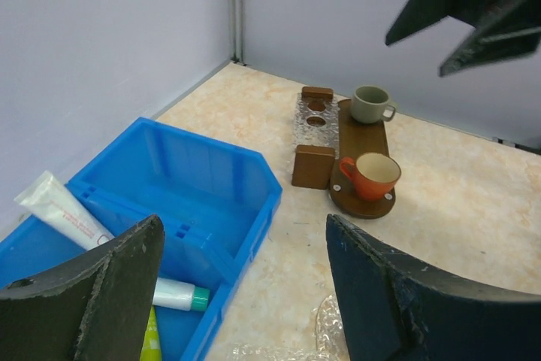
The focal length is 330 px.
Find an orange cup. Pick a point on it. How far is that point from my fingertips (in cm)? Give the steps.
Where the fingertips would meet: at (244, 222), depth ≈ 14.9 cm
Orange cup: at (373, 172), depth ≈ 45.7 cm
Forward = object depth − fingertip depth = 45.7 − 14.9 = 30.8 cm
Right of the fingertips ≈ 18.2 cm
Down from the fingertips ≈ -3.1 cm
Distance = √(forward² + right² + down²) = √(30.8² + 18.2² + (-3.1)²) = 35.9 cm
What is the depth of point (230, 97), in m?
0.738
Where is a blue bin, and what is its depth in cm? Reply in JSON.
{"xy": [167, 172], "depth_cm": 55.0}
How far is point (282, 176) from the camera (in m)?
0.567
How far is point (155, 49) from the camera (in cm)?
65.8
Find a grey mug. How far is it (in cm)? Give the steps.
Position in the image: (370, 99)
Edges: (351, 104), (396, 104)
Size in pixels = 396 − 351 = 45 px
Physical size ≈ 7.9 cm
Depth = focal length × physical size / size in pixels = 330 × 7.9 / 45 = 57.9 cm
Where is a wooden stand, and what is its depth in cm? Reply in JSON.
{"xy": [361, 137], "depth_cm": 59.7}
